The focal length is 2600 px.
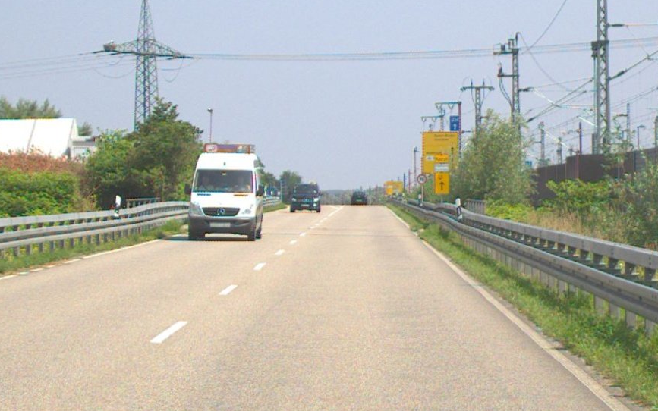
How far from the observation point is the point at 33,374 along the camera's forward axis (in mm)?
20579

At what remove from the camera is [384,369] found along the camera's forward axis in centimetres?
2171

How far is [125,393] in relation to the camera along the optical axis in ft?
62.1

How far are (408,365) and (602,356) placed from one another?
223 centimetres

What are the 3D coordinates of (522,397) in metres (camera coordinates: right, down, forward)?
(1.41, 1.39, 18.91)

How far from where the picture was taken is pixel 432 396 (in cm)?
1893

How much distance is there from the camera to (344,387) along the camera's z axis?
780 inches

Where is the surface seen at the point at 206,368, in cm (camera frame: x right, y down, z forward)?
(-102, 135, 2174)

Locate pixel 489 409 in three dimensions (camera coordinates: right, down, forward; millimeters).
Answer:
(1108, 1404, 17910)

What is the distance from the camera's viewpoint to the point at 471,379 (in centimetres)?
2071

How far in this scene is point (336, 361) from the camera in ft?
74.8

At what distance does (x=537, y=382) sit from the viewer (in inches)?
798

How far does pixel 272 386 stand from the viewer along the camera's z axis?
19812 mm

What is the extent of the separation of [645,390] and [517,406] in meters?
1.50
